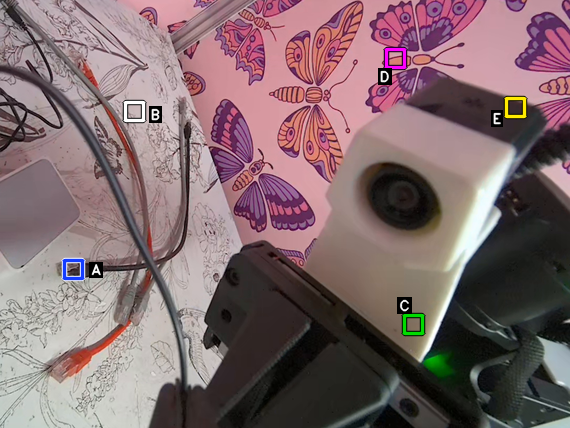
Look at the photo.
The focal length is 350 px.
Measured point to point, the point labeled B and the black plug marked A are 0.299 m apart.
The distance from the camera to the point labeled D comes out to 0.740 m.
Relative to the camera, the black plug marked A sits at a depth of 0.310 m.
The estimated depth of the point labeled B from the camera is 0.524 m.
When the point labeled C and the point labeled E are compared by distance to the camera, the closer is the point labeled E.
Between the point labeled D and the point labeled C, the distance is 0.689 m.
